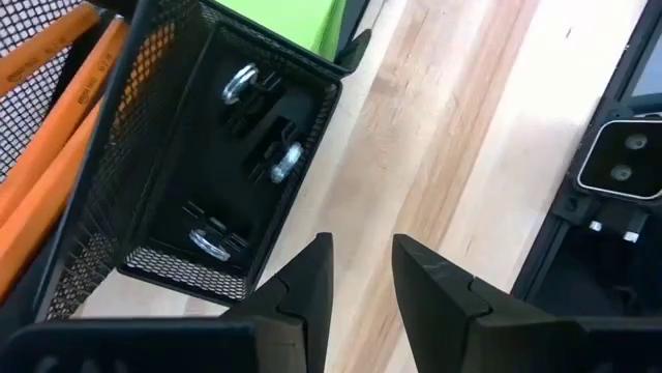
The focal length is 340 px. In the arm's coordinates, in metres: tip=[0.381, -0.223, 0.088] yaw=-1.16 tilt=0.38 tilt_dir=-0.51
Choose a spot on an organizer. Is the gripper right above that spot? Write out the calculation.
Organizer: at (184, 151)
Where the gripper would land: (311, 208)
Gap right in the image ≈ -0.062 m
Gap up in the image ≈ 0.030 m
Image right, in the arm's axes = (cos(yaw), sin(yaw)) = (cos(-1.16), sin(-1.16)) = (0.399, -0.917)
Image up, in the arm's axes = (-sin(yaw), cos(yaw)) = (0.917, 0.399)
Move = gap right × image right + gap up × image up = -0.062 × (0.399, -0.917) + 0.030 × (0.917, 0.399) = (0.003, 0.069) m
Goal = tip + move = (0.381, -0.223) + (0.003, 0.069) = (0.384, -0.154) m
Distance to move = √(0.003² + 0.069²) = 0.069 m
Lined up (within 0.02 m)? 0.069 ≥ 0.02, so no
